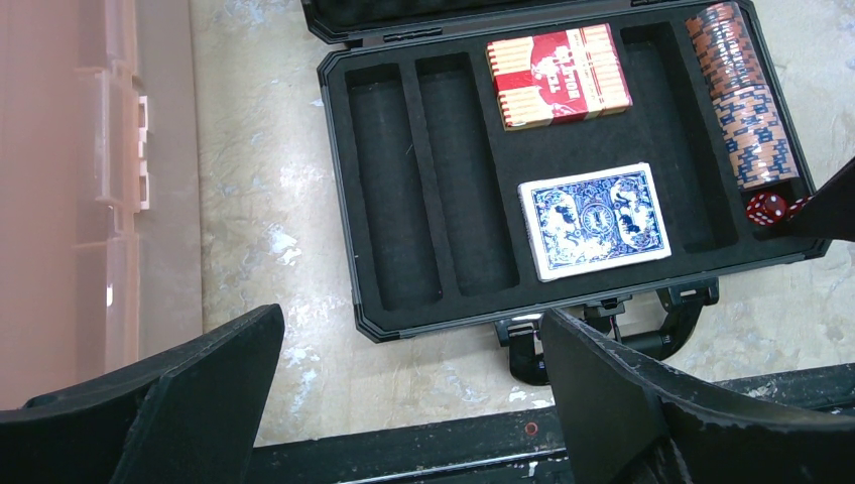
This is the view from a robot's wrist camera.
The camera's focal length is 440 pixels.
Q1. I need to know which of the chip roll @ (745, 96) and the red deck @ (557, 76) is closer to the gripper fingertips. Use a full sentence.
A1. Of the chip roll @ (745, 96) and the red deck @ (557, 76), the one the claw is nearest to is the red deck.

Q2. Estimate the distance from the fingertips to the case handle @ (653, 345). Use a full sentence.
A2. The gap from the gripper tips to the case handle @ (653, 345) is around 9.5 inches.

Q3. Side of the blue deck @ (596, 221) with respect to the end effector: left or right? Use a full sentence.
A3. Compared with the jaws, the blue deck @ (596, 221) is off to the right.

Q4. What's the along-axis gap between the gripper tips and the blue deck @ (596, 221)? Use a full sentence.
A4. Measured along the approach axis, the fingertips are short of the blue deck @ (596, 221) by 4.9 inches.

